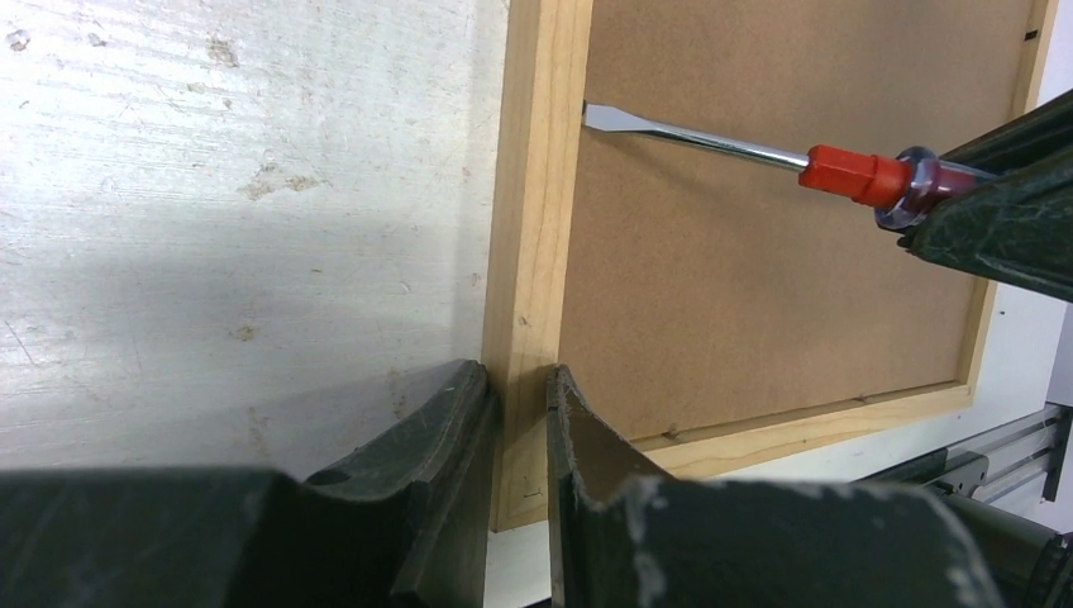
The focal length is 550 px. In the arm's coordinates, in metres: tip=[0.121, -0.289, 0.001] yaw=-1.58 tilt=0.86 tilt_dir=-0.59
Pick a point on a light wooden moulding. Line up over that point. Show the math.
Light wooden moulding: at (705, 452)
Where the gripper would land: (514, 373)
Gap right in the image ~ 0.072 m
Gap up in the image ~ -0.039 m
Image right, in the arm's axes = (cos(yaw), sin(yaw)) = (cos(-1.58), sin(-1.58)) = (-0.009, -1.000)
Image up, in the arm's axes = (-sin(yaw), cos(yaw)) = (1.000, -0.009)
Move = gap right * image right + gap up * image up = 0.072 * (-0.009, -1.000) + (-0.039) * (1.000, -0.009) = (-0.040, -0.072) m
Goal = tip + move = (0.121, -0.289) + (-0.040, -0.072) = (0.081, -0.361) m
Length of the move = sqrt((-0.040)**2 + (-0.072)**2) = 0.082 m
Lined up before the move (within 0.02 m)? 0.082 >= 0.02, so no
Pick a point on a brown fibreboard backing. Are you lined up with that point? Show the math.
Brown fibreboard backing: at (754, 309)
Where the gripper would land: (514, 373)
Gap right in the image ~ 0.100 m
Gap up in the image ~ 0.008 m
Image right, in the arm's axes = (cos(yaw), sin(yaw)) = (cos(-1.58), sin(-1.58)) = (-0.009, -1.000)
Image up, in the arm's axes = (-sin(yaw), cos(yaw)) = (1.000, -0.009)
Move = gap right * image right + gap up * image up = 0.100 * (-0.009, -1.000) + 0.008 * (1.000, -0.009) = (0.007, -0.100) m
Goal = tip + move = (0.121, -0.289) + (0.007, -0.100) = (0.128, -0.389) m
Length of the move = sqrt(0.007**2 + (-0.100)**2) = 0.100 m
Lined up (within 0.02 m)? 0.100 >= 0.02, so no
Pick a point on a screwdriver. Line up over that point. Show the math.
Screwdriver: at (904, 184)
Where the gripper would land: (514, 373)
Gap right in the image ~ 0.075 m
Gap up in the image ~ 0.051 m
Image right, in the arm's axes = (cos(yaw), sin(yaw)) = (cos(-1.58), sin(-1.58)) = (-0.009, -1.000)
Image up, in the arm's axes = (-sin(yaw), cos(yaw)) = (1.000, -0.009)
Move = gap right * image right + gap up * image up = 0.075 * (-0.009, -1.000) + 0.051 * (1.000, -0.009) = (0.050, -0.075) m
Goal = tip + move = (0.121, -0.289) + (0.050, -0.075) = (0.171, -0.364) m
Length of the move = sqrt(0.050**2 + (-0.075)**2) = 0.090 m
Lined up before the move (within 0.02 m)? 0.090 >= 0.02, so no
